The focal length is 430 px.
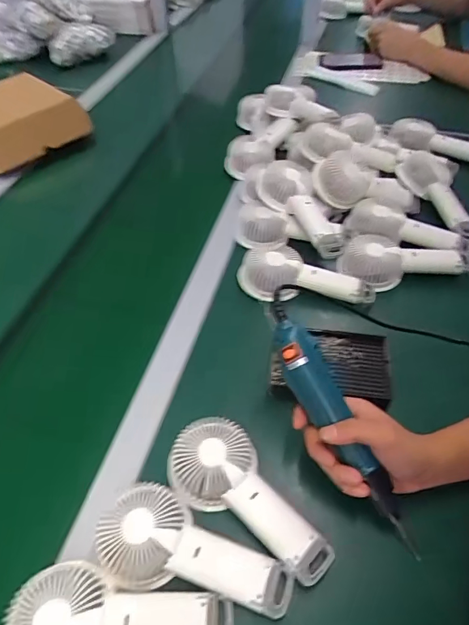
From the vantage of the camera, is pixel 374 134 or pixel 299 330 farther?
pixel 374 134

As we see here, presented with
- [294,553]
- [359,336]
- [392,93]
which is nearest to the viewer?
[294,553]

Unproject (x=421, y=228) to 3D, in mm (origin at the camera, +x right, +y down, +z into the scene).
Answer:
(287, -128, 653)

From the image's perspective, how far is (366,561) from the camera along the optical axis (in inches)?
18.49

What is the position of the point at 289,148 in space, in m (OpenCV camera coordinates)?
(0.107, -0.317, 0.822)

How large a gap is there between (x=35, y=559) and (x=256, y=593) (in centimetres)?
25.3

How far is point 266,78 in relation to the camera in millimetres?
1882

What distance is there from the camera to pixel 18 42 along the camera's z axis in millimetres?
1055

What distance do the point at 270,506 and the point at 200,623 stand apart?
108 millimetres

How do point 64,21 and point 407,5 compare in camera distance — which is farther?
point 407,5

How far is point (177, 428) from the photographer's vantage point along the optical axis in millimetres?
541

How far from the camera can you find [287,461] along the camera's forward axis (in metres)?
0.458

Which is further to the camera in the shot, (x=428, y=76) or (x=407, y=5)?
(x=407, y=5)

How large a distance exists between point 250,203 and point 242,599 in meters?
0.530

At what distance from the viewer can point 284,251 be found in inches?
23.75

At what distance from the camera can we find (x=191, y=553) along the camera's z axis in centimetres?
37.4

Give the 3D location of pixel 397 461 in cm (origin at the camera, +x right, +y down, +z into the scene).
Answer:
(14.6, 13.4, 38.2)

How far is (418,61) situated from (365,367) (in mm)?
954

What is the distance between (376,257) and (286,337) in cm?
25.6

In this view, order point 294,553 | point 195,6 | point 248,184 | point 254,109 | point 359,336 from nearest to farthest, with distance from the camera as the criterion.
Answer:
point 294,553 → point 359,336 → point 248,184 → point 254,109 → point 195,6

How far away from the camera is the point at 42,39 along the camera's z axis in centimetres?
106.4

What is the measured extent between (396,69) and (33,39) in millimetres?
909

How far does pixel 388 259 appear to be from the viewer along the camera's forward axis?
60.0 cm
